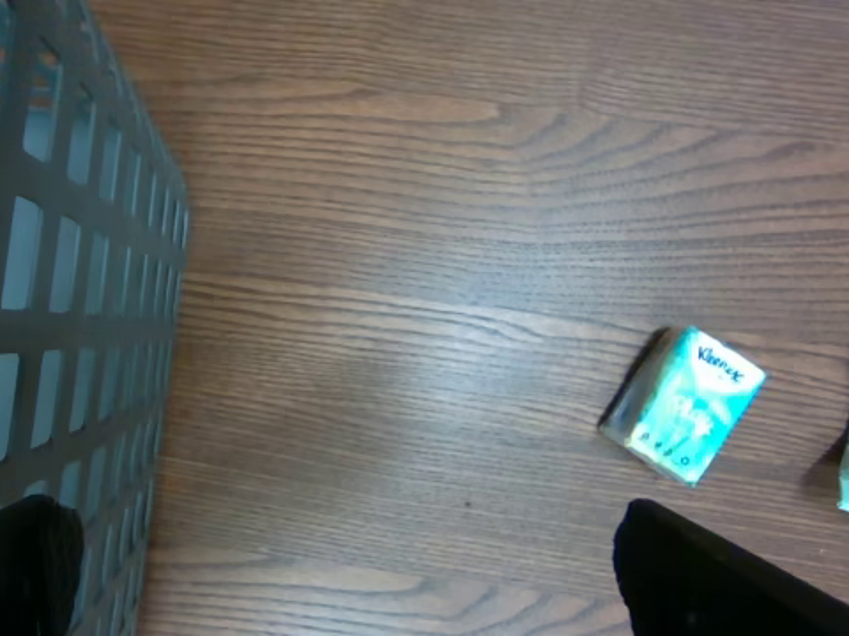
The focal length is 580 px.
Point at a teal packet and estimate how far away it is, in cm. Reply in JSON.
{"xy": [692, 387], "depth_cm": 30.5}
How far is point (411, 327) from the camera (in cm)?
33.9
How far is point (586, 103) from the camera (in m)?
0.342
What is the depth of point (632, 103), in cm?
34.1
